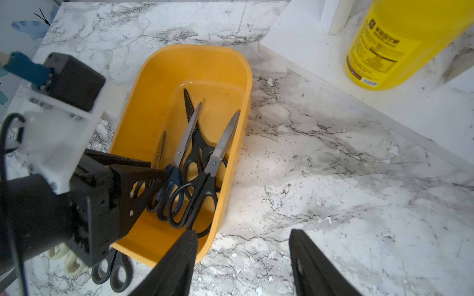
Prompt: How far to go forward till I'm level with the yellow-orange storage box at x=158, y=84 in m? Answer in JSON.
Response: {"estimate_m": 0.196}

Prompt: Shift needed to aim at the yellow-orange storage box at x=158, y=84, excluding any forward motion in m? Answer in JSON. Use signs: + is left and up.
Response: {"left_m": 0.120, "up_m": 0.055}

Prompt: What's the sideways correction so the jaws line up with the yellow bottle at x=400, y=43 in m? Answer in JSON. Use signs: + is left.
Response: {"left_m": -0.134}

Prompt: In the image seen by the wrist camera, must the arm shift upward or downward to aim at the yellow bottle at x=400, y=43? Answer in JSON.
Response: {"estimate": "up"}

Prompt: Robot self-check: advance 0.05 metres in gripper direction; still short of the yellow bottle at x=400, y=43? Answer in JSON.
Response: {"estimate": true}

